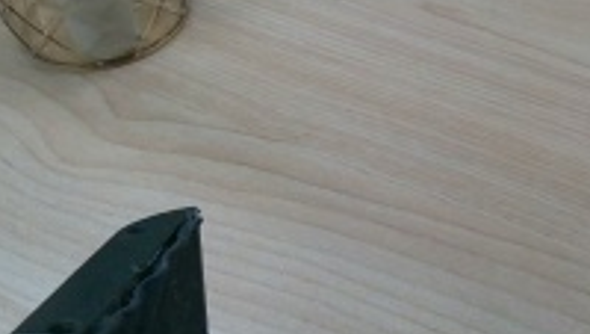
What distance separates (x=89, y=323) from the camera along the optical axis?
67mm

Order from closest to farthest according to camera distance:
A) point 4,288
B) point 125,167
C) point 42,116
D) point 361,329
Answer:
1. point 361,329
2. point 4,288
3. point 125,167
4. point 42,116

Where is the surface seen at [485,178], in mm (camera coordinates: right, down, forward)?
(62, 4, 201)

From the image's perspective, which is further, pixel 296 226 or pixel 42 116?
pixel 42 116

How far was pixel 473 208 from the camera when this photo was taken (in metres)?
0.194

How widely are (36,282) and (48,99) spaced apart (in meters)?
0.081

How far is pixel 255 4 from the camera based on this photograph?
0.907 feet

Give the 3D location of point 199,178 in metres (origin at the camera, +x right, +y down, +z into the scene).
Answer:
(-0.030, 0.004, 0.215)

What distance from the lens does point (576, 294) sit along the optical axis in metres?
0.171

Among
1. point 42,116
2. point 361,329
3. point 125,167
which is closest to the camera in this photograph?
point 361,329

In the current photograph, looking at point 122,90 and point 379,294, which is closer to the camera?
point 379,294

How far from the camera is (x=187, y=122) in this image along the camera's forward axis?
23.3cm

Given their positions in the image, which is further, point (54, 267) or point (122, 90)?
point (122, 90)

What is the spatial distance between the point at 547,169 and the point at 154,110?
13.8 centimetres

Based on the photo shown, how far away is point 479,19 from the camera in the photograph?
0.256 metres

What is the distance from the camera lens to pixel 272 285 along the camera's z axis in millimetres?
185

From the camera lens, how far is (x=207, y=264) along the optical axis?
7.58 inches

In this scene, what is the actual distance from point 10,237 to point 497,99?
0.166 metres

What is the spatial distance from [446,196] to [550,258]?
0.037 metres

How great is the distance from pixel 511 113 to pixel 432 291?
0.078 m

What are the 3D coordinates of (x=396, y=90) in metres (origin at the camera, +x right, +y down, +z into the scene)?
(0.038, -0.028, 0.233)

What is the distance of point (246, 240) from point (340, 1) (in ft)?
0.405

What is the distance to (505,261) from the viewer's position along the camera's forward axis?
0.593 ft
